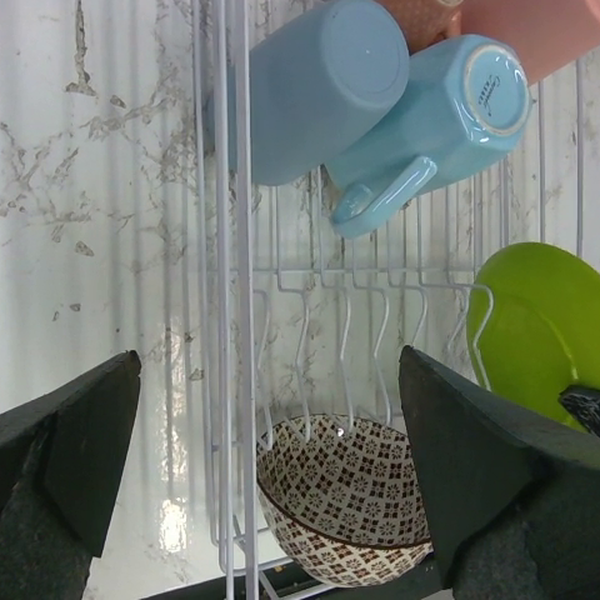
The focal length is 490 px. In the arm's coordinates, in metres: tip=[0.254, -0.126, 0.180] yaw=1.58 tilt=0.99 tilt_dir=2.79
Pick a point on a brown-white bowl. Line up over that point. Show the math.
Brown-white bowl: at (339, 494)
Spot straight below the gripper: (140, 338)
Error right in the picture: about 0.123 m
Error up in the picture: about -0.105 m
Picture right, in the arm's axes = (cos(yaw), sin(yaw)) = (cos(1.58), sin(1.58)) = (-0.009, 1.000)
Picture up, in the arm's axes = (-sin(yaw), cos(yaw)) = (-1.000, -0.009)
Move = error right * picture right + error up * picture up = 0.123 * (-0.009, 1.000) + (-0.105) * (-1.000, -0.009) = (0.104, 0.124) m
New position = tip + move = (0.254, -0.126) + (0.104, 0.124) = (0.358, -0.002) m
Length of the move = sqrt(0.104^2 + 0.124^2) = 0.162 m
Lined up before moving (within 0.02 m)? 0.162 >= 0.02, so no
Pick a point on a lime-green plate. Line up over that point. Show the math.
Lime-green plate: at (561, 330)
Spot straight below the gripper: (140, 338)
Error right in the picture: about 0.208 m
Error up in the picture: about 0.004 m
Picture right, in the arm's axes = (cos(yaw), sin(yaw)) = (cos(1.58), sin(1.58)) = (-0.009, 1.000)
Picture up, in the arm's axes = (-sin(yaw), cos(yaw)) = (-1.000, -0.009)
Move = error right * picture right + error up * picture up = 0.208 * (-0.009, 1.000) + 0.004 * (-1.000, -0.009) = (-0.006, 0.208) m
New position = tip + move = (0.254, -0.126) + (-0.006, 0.208) = (0.248, 0.082) m
Length of the move = sqrt((-0.006)^2 + 0.208^2) = 0.208 m
Lined up before moving (within 0.02 m)? 0.208 >= 0.02, so no
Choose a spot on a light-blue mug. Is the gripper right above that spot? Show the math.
Light-blue mug: at (459, 118)
Spot straight below the gripper: (140, 338)
Error right in the picture: about 0.127 m
Error up in the picture: about 0.112 m
Picture right, in the arm's axes = (cos(yaw), sin(yaw)) = (cos(1.58), sin(1.58)) = (-0.009, 1.000)
Picture up, in the arm's axes = (-sin(yaw), cos(yaw)) = (-1.000, -0.009)
Move = error right * picture right + error up * picture up = 0.127 * (-0.009, 1.000) + 0.112 * (-1.000, -0.009) = (-0.113, 0.126) m
New position = tip + move = (0.254, -0.126) + (-0.113, 0.126) = (0.141, 0.000) m
Length of the move = sqrt((-0.113)^2 + 0.126^2) = 0.169 m
Lined up (within 0.02 m)? 0.169 >= 0.02, so no
